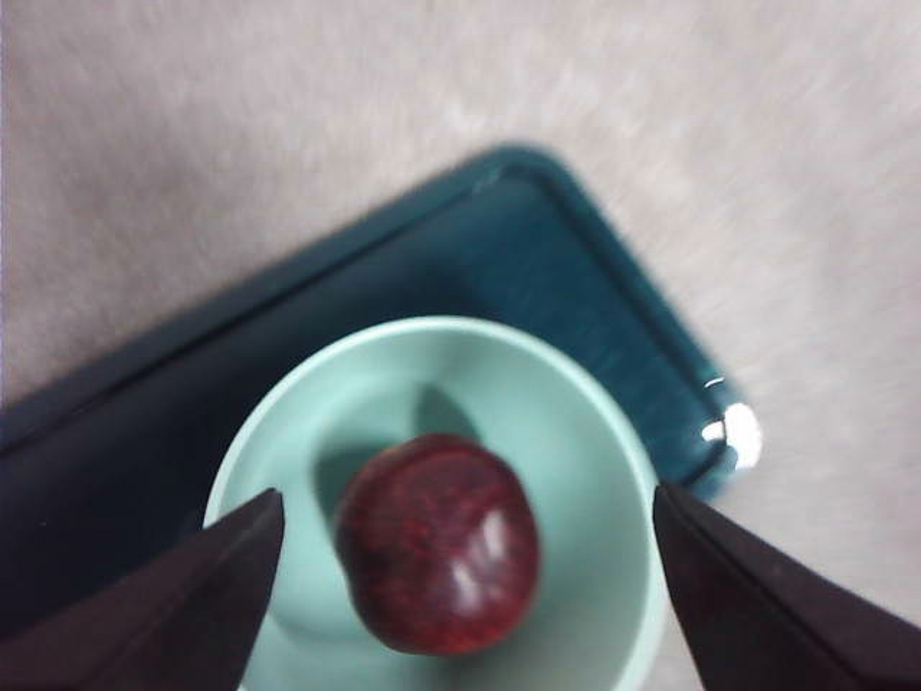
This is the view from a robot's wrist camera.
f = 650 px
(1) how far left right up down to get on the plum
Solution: 0.1 centimeters left and 4.2 centimeters down, roughly.
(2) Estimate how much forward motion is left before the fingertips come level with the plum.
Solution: 3.0 centimeters or so.
